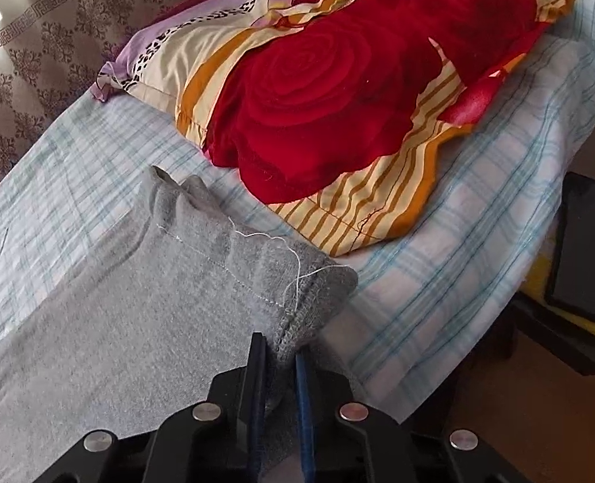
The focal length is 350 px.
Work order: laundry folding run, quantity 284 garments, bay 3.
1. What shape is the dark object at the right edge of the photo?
Flat rectangle, rounded corners
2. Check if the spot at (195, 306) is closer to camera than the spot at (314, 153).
Yes.
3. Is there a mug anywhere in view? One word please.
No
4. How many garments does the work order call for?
The work order calls for 284 garments.
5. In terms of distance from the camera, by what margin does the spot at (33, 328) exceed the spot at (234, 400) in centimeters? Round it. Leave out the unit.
14
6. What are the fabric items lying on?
They're on a bed-like surface covered with a light checked sheet.
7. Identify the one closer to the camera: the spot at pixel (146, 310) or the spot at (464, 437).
spot at (464, 437)
